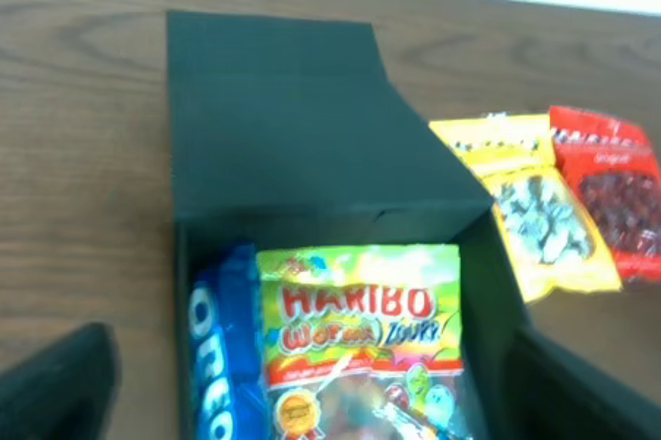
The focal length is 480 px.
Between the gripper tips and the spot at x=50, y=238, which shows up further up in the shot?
the spot at x=50, y=238
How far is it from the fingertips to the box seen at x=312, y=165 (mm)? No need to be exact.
219mm
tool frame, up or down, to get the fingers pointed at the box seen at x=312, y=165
down
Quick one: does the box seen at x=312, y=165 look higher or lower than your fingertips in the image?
higher
